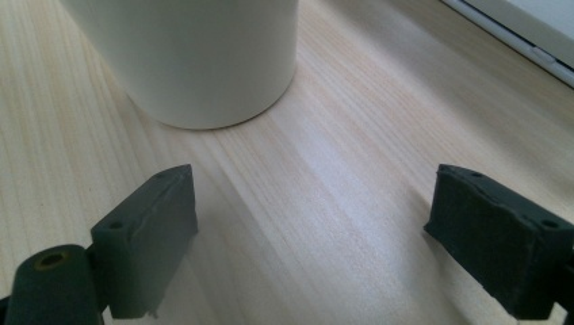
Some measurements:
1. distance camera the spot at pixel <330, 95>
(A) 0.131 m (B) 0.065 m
(A) 0.131 m
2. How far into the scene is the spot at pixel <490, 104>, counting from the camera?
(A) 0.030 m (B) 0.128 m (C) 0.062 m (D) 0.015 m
(B) 0.128 m
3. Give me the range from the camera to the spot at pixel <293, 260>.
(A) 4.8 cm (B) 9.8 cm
(B) 9.8 cm
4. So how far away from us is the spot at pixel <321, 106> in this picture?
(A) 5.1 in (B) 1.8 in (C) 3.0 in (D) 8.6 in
(A) 5.1 in
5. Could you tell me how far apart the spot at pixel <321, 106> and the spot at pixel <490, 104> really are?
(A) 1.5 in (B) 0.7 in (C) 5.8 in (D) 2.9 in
(D) 2.9 in
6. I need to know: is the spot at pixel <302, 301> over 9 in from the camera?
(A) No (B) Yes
(A) No
